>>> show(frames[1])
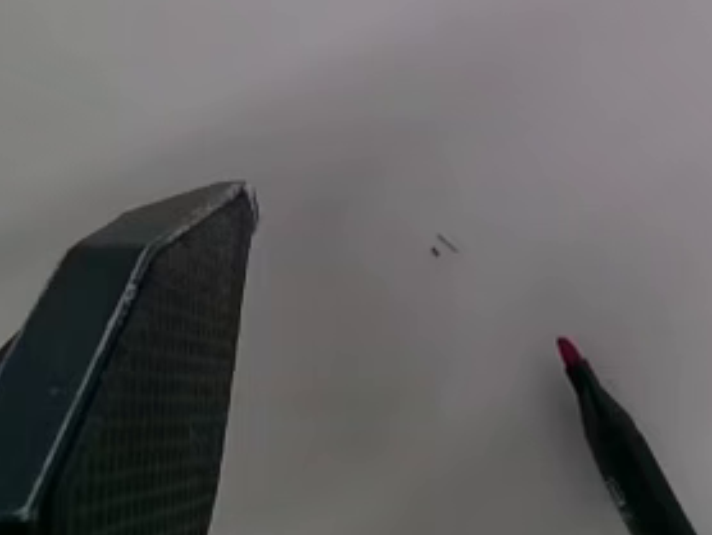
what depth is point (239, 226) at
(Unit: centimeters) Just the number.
10.2
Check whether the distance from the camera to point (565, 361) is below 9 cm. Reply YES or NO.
NO
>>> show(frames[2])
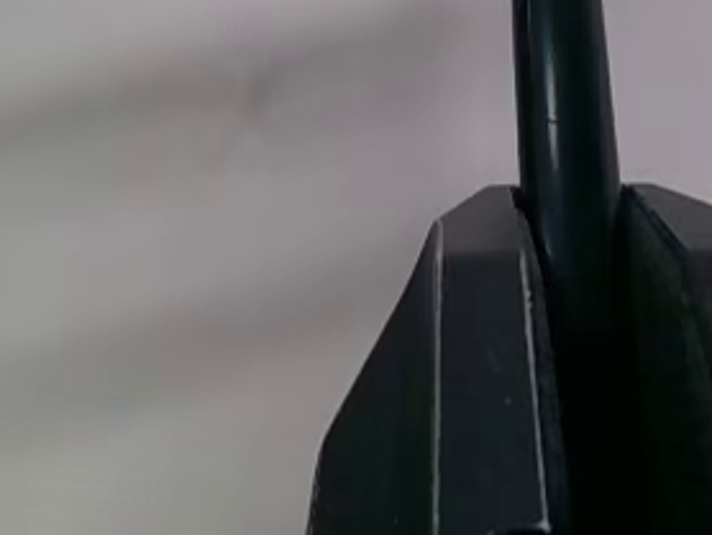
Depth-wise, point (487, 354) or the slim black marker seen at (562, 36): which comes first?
point (487, 354)
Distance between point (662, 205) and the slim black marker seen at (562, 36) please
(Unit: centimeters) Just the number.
2.1
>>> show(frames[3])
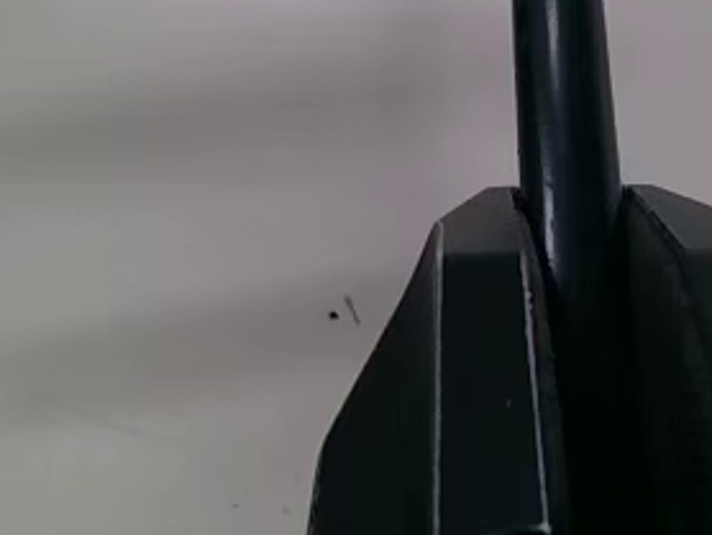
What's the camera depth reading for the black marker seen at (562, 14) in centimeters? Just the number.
9.5
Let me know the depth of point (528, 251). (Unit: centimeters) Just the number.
8.1
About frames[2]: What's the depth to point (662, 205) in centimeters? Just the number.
8.2
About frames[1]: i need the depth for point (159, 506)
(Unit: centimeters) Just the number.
7.6
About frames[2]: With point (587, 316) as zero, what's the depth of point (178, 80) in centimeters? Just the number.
11.3
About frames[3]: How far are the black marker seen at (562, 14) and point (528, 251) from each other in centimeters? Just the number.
2.8
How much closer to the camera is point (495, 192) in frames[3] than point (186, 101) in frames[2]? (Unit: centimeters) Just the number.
10.0
